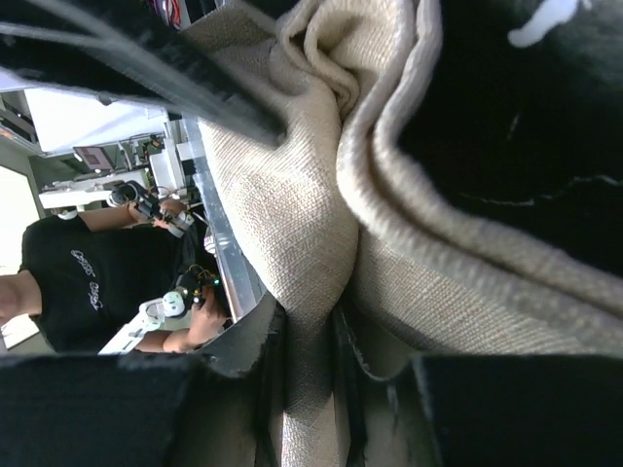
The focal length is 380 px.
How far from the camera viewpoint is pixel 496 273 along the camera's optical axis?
6.5cm

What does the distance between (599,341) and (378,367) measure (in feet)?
0.11

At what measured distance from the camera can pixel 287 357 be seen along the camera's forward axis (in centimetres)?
11.9

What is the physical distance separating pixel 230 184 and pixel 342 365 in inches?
2.44

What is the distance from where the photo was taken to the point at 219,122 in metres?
0.10

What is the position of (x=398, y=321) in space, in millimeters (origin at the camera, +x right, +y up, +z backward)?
(22, -22, -100)

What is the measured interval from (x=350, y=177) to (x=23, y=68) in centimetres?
9.6

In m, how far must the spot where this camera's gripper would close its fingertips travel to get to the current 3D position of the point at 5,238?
3.65

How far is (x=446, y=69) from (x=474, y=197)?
2.4 centimetres

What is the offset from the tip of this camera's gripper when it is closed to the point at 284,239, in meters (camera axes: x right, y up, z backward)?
(-0.007, 0.019, 0.037)

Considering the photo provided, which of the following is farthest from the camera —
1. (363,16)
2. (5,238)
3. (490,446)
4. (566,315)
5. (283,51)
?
(5,238)

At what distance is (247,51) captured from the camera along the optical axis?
0.11m

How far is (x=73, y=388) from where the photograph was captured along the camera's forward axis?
32 mm

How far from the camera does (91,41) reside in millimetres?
89

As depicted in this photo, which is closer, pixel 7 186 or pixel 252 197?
pixel 252 197

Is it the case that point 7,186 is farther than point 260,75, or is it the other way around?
point 7,186

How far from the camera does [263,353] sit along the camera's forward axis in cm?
8.0

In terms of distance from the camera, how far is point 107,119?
2390mm

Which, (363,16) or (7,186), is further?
(7,186)

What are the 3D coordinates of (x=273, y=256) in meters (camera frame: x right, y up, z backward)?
(-0.013, -0.006, -0.114)

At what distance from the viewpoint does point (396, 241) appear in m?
0.08

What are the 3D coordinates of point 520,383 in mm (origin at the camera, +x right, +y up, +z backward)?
(17, -12, -32)

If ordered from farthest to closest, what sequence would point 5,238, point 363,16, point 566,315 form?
point 5,238, point 363,16, point 566,315

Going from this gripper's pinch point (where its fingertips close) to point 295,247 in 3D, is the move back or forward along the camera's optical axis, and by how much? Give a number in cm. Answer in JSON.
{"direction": "back", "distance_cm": 3.7}

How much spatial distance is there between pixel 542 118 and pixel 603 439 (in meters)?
0.04

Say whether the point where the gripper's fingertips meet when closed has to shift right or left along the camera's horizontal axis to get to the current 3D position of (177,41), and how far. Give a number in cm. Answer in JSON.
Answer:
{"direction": "left", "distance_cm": 2.6}

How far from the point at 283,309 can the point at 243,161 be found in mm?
46
